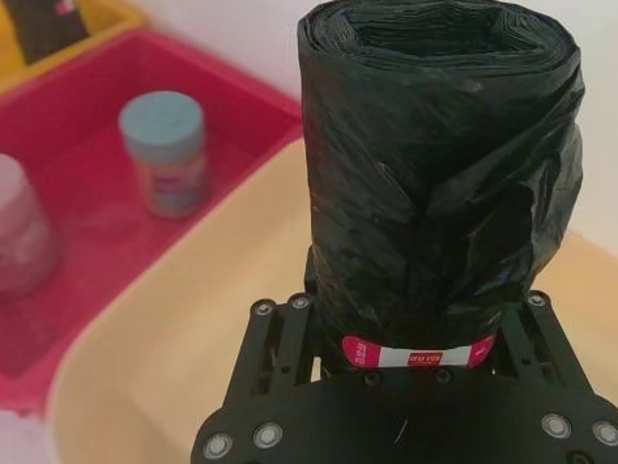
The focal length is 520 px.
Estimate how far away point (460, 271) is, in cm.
9.9
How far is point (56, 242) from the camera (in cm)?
33.9
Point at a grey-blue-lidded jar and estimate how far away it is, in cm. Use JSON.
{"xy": [162, 122], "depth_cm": 31.8}
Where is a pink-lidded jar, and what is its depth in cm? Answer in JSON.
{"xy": [5, 248], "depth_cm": 27.7}
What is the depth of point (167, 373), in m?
0.290
